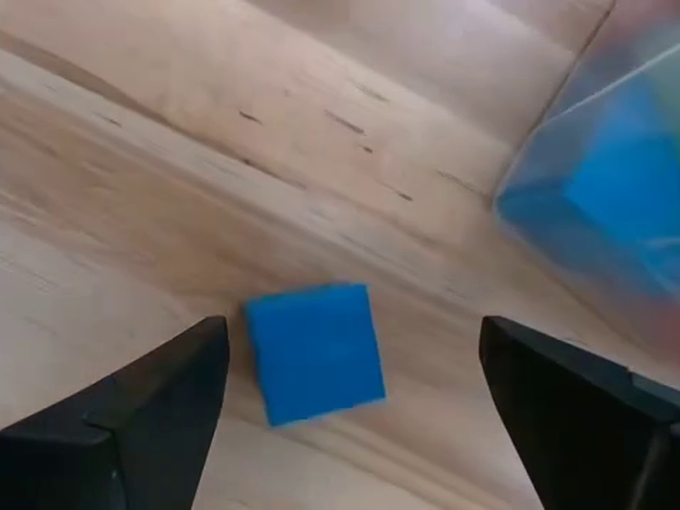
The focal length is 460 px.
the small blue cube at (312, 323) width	3.0 cm
